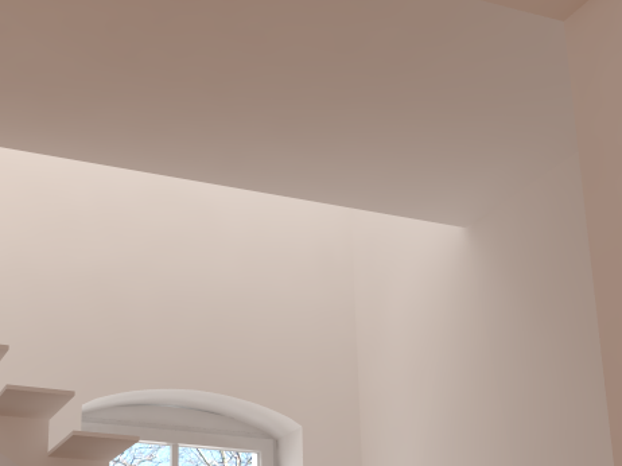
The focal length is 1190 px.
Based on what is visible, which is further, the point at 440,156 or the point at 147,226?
the point at 147,226

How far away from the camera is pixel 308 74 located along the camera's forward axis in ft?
15.8

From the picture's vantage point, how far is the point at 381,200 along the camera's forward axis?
5.92 metres

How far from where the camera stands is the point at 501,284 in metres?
5.90

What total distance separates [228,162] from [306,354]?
1.85 m

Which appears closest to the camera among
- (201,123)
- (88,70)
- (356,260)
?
(88,70)

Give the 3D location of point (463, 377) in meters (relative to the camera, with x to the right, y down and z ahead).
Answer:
(0.77, 0.73, 6.06)

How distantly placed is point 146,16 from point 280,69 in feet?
2.05

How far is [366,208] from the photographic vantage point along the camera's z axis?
6004 millimetres

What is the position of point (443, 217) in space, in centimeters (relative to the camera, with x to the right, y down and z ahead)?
(67, -7, 614)

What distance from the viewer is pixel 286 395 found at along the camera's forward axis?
6.83 meters

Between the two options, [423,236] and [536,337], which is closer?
[536,337]

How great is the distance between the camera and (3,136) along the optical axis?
5.19 m

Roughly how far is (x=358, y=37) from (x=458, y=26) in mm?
369

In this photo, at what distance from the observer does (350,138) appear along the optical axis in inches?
209

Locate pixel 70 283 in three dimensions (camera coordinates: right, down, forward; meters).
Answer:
(-1.32, 0.28, 6.50)

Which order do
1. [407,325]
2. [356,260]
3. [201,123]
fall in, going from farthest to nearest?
1. [356,260]
2. [407,325]
3. [201,123]

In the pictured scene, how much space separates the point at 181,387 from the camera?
655 cm

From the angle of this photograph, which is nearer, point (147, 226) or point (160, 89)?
point (160, 89)

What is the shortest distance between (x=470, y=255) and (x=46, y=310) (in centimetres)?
227

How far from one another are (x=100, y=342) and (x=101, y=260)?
0.48 meters

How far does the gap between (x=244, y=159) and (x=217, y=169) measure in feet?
0.51

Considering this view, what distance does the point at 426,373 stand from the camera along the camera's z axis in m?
6.40
